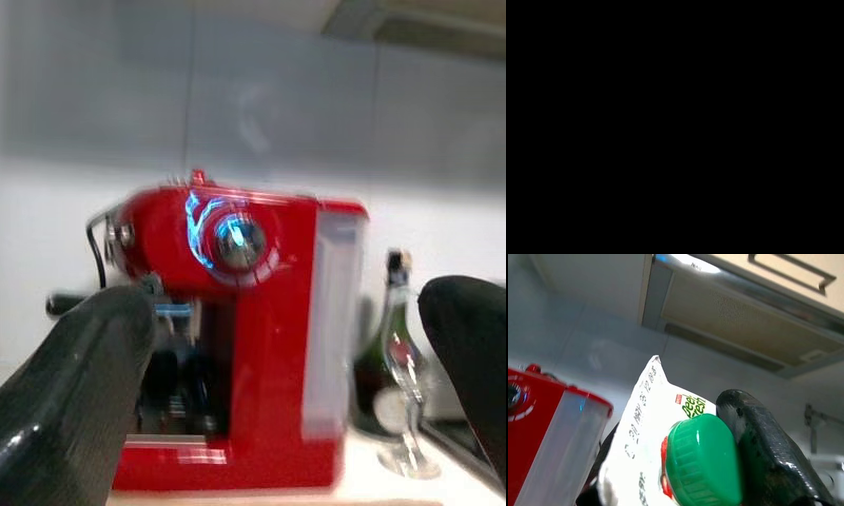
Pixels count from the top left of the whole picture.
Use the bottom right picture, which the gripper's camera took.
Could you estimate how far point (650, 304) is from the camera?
1.821 feet

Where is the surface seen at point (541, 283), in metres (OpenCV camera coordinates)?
(-0.401, -0.278, 0.628)

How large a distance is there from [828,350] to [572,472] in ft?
2.07

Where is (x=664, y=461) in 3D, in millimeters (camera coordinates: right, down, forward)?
(-4, 26, 65)

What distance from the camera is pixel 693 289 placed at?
45.7cm

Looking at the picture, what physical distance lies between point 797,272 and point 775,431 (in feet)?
1.63

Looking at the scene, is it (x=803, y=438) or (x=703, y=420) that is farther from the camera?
(x=803, y=438)

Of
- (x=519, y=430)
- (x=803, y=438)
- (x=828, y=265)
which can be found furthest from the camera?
(x=803, y=438)

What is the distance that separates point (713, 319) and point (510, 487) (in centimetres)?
52.2

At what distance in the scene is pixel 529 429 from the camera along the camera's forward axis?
350 mm

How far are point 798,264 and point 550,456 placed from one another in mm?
597

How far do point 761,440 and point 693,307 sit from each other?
49.8 cm

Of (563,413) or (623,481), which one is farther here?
(563,413)

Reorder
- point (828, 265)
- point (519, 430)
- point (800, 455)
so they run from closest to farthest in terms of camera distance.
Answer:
point (800, 455), point (519, 430), point (828, 265)

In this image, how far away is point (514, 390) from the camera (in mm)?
352

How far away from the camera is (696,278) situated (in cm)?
42.5

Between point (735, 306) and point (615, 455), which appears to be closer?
point (615, 455)

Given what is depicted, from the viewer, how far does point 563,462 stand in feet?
1.17

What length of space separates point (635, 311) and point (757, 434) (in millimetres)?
592

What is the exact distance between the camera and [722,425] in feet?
0.23

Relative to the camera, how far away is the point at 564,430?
0.37 metres

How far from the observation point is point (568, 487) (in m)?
0.37

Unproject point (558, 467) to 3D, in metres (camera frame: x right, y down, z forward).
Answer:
(-0.197, 0.151, 0.353)
